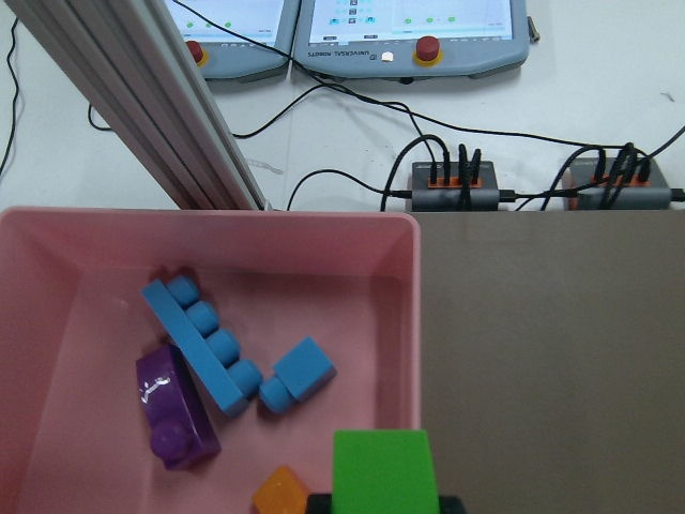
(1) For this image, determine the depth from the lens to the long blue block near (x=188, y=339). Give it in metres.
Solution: 0.396 m.
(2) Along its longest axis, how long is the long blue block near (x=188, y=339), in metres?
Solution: 0.131 m.
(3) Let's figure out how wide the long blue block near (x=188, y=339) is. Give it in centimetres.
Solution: 2.0 cm.
